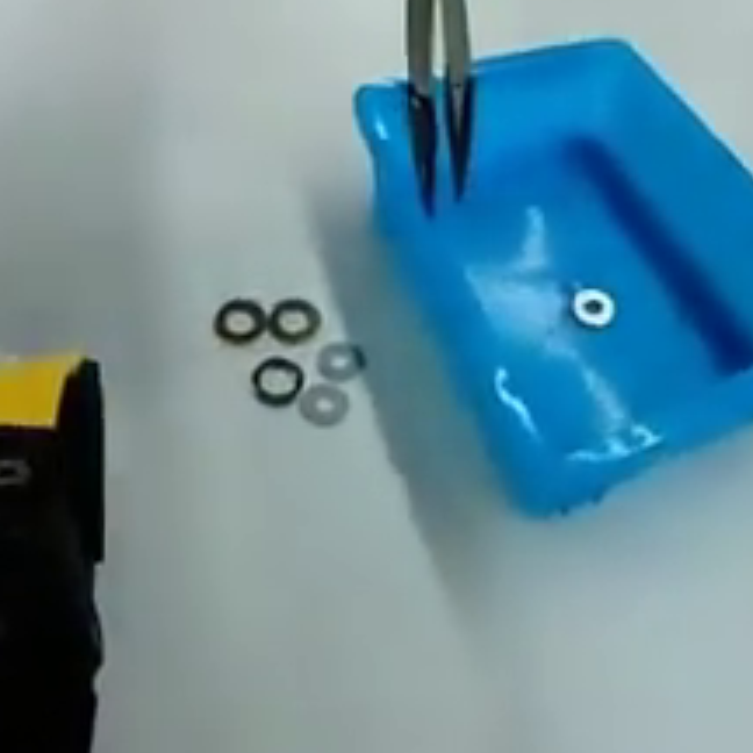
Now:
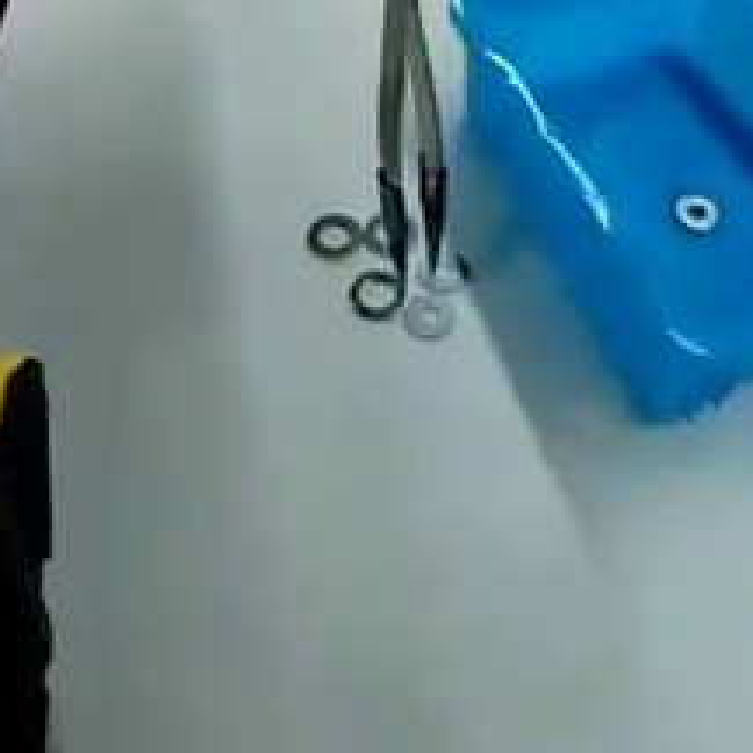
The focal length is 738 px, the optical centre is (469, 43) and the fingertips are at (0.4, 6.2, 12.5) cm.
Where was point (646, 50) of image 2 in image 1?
[557, 136]
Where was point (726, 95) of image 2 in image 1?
[635, 183]
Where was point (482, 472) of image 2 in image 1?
[370, 554]
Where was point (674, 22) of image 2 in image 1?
[586, 110]
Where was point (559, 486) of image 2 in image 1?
[442, 570]
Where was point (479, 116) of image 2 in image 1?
[383, 204]
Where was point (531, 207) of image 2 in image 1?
[429, 297]
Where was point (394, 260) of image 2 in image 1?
[295, 347]
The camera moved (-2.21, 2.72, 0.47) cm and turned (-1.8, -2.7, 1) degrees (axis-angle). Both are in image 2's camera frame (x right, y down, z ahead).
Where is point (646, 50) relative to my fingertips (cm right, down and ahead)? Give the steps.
Same point in image 1: (557, 136)
Lens distortion: small
Without the rotation = (557, 136) rotated by (1.8, 2.7, -1) degrees = (594, 111)
Shift in y = 111 - 50 = 61 px
Pixels from centre = 111 - 43 = 68 px
Depth = (focal length · move down - pixels from centre · move ahead) / shift = (738 · 2.72 - 68 · 0.47) / 61 = (2007.36 - 31.96) / 61 = 1975.4 / 61 = 32.4 cm
Right of the camera ≈ 8.0 cm
Down from the camera ≈ 0.3 cm
From the fingertips = (right, down, depth) - fingertips = (8.0, 0.3, 32.4) - (0.4, 6.2, 12.5) = (7.6, -5.9, 19.9) cm
If I closed now, would that point be between the fingertips? no
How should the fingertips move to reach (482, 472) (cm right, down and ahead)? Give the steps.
Same point in image 1: (370, 554)
Lens distortion: too large to triangulate
Depth ≈ 17.7 cm
Right of the camera ≈ 0.4 cm
Down from the camera ≈ 11.7 cm
From the fingertips = (right, down, depth) - fingertips = (0.4, 11.7, 17.7) - (0.4, 6.2, 12.5) = (0.0, 5.5, 5.2) cm
If I closed now, would that point be between the fingertips? no
